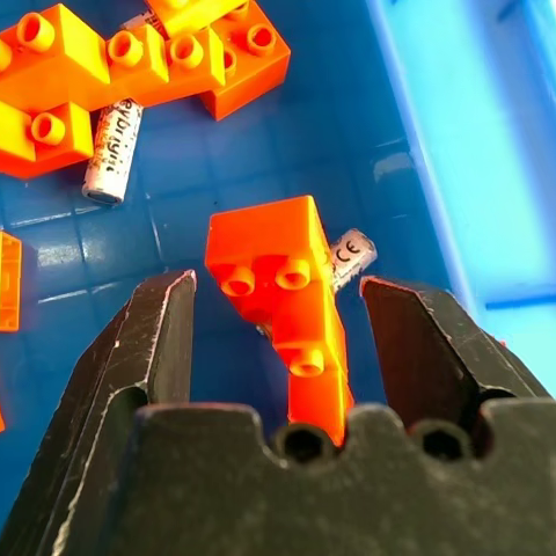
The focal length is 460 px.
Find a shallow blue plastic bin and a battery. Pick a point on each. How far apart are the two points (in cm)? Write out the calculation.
Shallow blue plastic bin: at (478, 145), depth ≈ 17.1 cm
Battery: at (108, 170), depth ≈ 14.9 cm
Offset in the image plane ≈ 13.3 cm
Depth offset = 17.1 − 14.9 = 2.2 cm
Total distance = √(offset in the image plane² + depth offset²) = √(13.3² + 2.2²) = 13.5 cm
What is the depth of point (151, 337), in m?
0.073
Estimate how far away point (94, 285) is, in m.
0.155
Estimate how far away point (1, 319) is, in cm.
13.8
